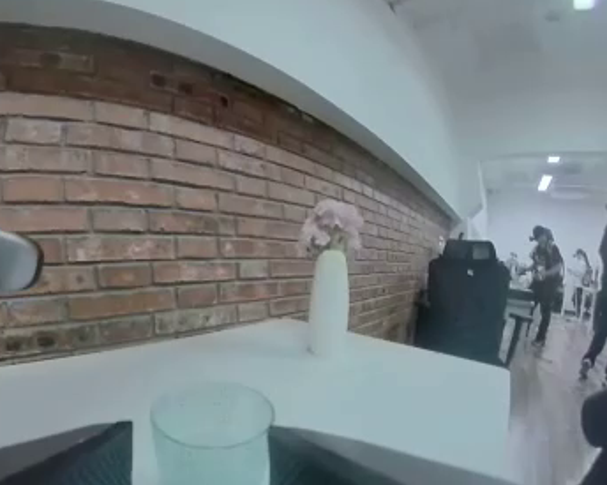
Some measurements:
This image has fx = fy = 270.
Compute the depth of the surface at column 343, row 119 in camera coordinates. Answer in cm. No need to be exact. 95
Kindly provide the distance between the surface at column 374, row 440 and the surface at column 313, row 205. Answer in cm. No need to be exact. 78
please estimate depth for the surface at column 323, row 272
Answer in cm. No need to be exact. 51
